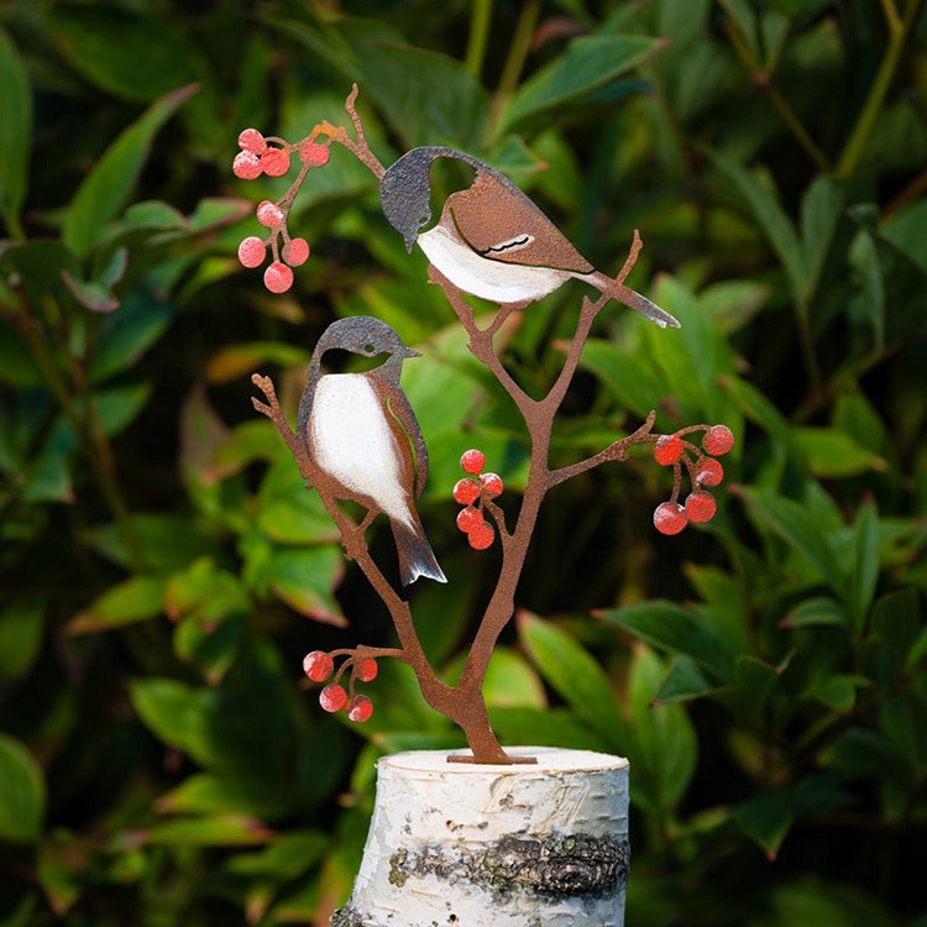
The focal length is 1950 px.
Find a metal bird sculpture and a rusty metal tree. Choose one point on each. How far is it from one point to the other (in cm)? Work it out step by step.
Metal bird sculpture: at (491, 235), depth ≈ 79.1 cm
Rusty metal tree: at (481, 491), depth ≈ 78.3 cm
Offset across the image ≈ 10.4 cm
Depth offset = 79.1 - 78.3 = 0.8 cm
Total distance = sqrt(offset across the image^2 + depth offset^2) = sqrt(10.4^2 + 0.8^2) = 10.4 cm
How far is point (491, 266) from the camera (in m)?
0.792
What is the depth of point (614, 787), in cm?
76.4
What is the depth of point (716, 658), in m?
0.993
